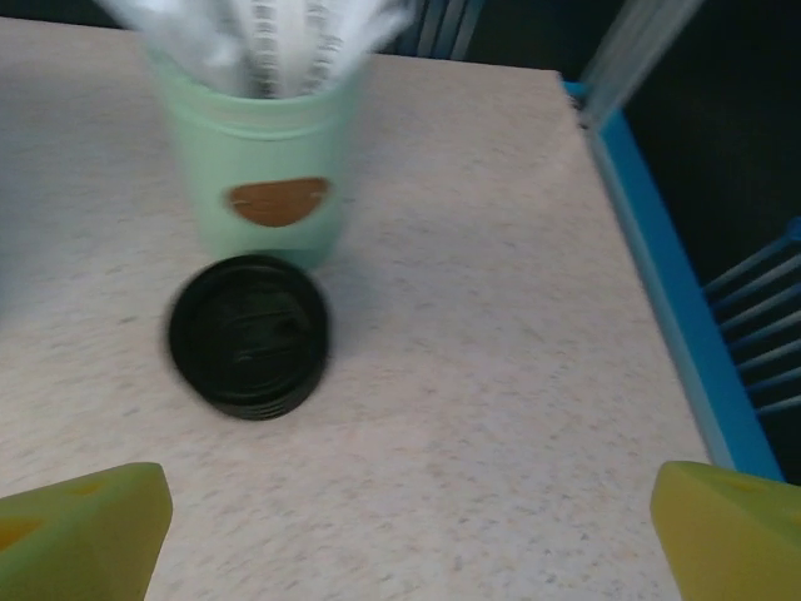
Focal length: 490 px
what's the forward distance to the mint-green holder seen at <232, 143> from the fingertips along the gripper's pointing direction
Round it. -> 17cm
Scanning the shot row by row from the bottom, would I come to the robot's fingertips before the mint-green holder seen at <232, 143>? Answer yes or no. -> Yes
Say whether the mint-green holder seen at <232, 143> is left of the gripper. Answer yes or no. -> Yes
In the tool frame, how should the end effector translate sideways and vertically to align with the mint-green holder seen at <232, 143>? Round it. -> 8cm to the left; 4cm up
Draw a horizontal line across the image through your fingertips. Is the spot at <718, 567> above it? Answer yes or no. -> No
